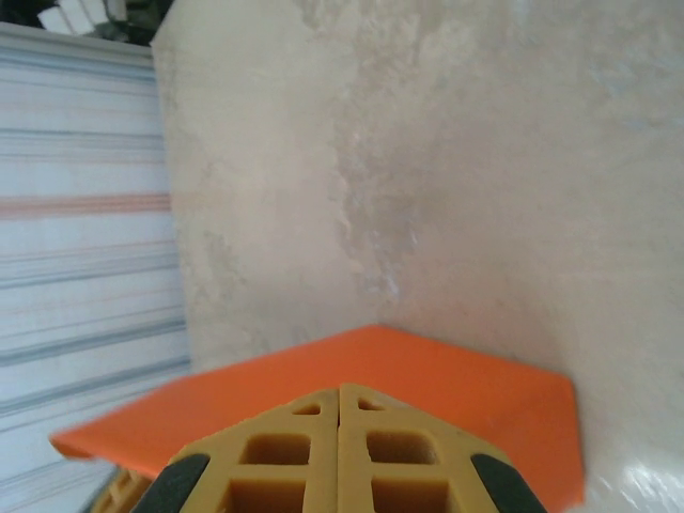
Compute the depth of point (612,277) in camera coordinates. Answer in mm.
188
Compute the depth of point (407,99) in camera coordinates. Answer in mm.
273
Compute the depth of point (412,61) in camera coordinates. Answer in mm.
267
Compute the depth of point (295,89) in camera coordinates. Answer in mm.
377
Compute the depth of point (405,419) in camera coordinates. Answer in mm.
75
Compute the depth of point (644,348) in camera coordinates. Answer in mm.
182
